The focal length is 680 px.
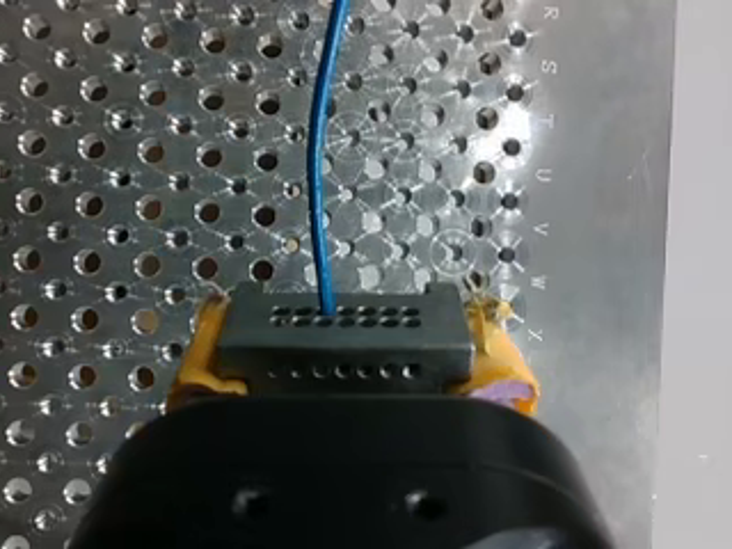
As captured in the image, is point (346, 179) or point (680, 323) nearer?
point (346, 179)

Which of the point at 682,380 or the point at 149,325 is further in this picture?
the point at 682,380

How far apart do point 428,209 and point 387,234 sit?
0.71 inches

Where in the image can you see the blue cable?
(316,170)

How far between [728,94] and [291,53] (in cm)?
17.1

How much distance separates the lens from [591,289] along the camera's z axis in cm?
26.3

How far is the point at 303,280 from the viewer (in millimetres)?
248

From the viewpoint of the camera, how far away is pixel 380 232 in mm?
252

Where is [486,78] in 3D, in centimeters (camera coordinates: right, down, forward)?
(4.5, -7.3, 25.8)

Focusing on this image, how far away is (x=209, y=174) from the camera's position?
0.243 metres

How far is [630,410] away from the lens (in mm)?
265

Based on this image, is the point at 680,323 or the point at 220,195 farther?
the point at 680,323

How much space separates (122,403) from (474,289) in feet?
0.439

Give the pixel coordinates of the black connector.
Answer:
(319,357)

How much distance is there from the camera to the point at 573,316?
0.262 m

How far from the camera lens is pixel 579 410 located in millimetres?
262

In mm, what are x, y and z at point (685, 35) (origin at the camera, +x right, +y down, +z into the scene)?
(124, -93, 272)

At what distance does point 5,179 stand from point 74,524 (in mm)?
122

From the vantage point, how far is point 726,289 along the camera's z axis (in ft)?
0.901
